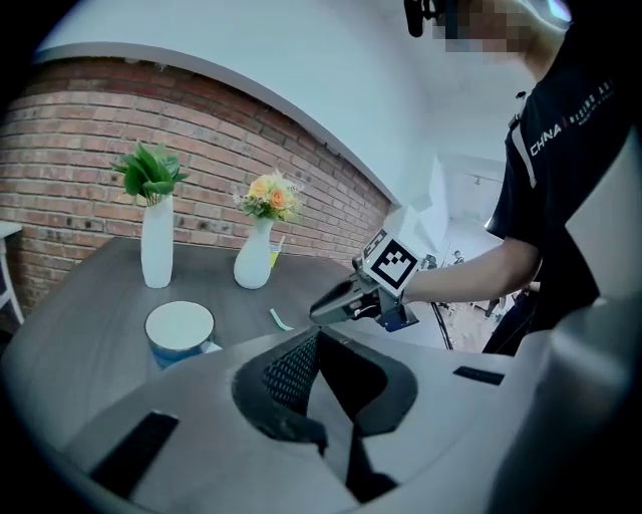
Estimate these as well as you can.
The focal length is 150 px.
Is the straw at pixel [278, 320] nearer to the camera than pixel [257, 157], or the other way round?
The straw at pixel [278, 320].
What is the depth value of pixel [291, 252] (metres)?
0.893 m.
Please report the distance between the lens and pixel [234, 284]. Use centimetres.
39.3 cm.
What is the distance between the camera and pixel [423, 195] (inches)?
50.1 in.
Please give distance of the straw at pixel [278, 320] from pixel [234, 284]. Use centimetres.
18.3 cm.
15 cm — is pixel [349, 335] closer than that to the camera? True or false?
True.
